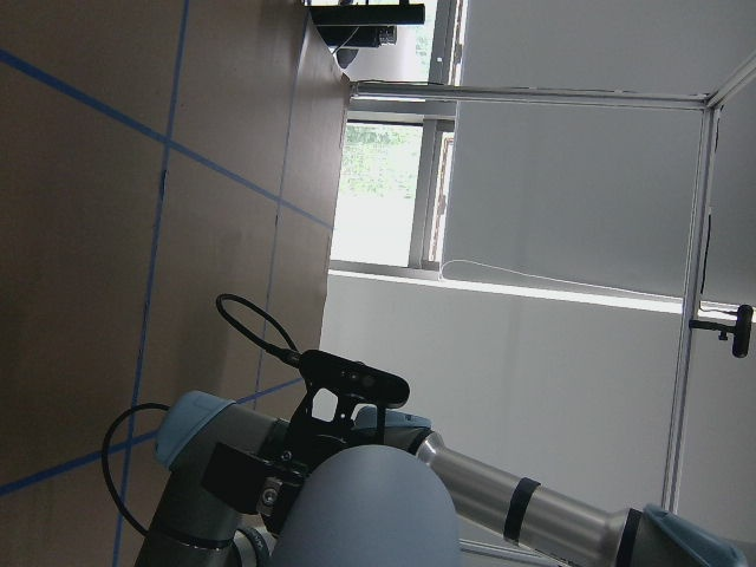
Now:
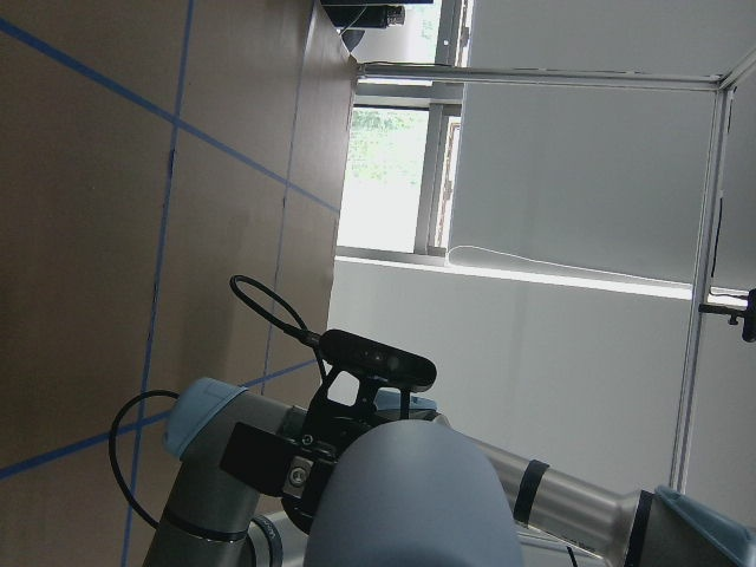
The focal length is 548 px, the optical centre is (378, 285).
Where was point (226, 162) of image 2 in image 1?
[218, 181]
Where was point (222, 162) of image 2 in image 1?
[214, 181]
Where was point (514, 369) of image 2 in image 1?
[508, 383]
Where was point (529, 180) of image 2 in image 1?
[522, 195]
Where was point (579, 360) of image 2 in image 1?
[573, 374]
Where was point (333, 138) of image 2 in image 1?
[326, 156]
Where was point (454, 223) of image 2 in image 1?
[448, 238]
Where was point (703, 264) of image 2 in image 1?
[693, 280]
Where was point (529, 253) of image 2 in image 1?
[523, 267]
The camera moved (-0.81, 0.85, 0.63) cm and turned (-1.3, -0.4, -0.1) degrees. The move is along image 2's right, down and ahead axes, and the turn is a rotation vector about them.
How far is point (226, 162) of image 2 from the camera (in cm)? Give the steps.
Match in image 1: (218, 181)
Lens distortion: small
With the camera's turn undone = (218, 181) rotated by (1.3, 0.4, 0.1) degrees = (222, 168)
Disparity in y = 168 − 162 = 6 px, too small to triangulate
Depth by eye ≈ 85.5 cm
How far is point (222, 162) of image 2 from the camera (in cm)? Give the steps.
Match in image 1: (214, 181)
Lens distortion: small
With the camera's turn undone = (214, 181) rotated by (1.3, 0.4, 0.1) degrees = (218, 168)
Disparity in y = 168 − 162 = 6 px, too small to triangulate
Depth by eye ≈ 84.7 cm
